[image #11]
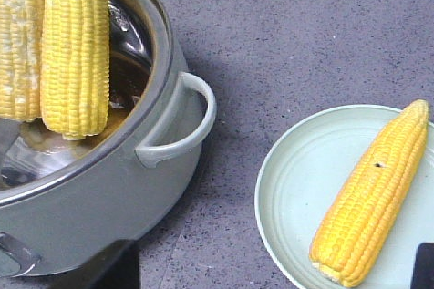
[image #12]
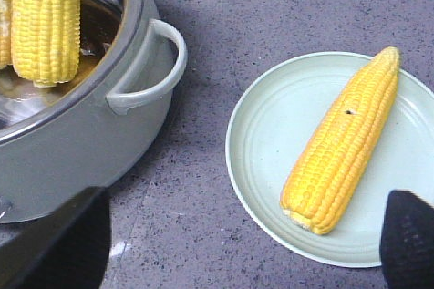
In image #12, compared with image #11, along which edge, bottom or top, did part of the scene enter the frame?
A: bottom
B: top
A

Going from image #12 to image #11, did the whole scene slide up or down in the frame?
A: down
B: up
A

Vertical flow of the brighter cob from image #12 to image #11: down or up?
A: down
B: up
A

